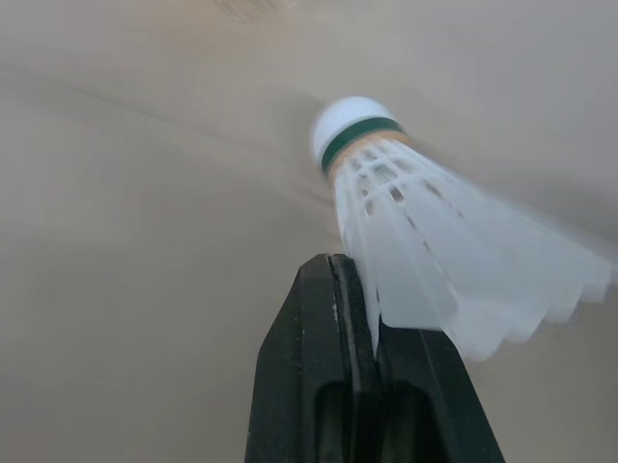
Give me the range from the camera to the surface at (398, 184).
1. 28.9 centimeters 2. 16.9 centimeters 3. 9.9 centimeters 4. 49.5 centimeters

3

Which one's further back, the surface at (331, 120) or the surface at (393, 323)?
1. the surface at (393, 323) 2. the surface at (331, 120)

2

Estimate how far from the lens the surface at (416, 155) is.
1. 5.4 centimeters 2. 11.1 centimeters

2

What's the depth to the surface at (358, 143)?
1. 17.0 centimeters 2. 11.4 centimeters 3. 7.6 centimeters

2

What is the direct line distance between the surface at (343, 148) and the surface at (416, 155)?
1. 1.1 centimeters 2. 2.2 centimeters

2

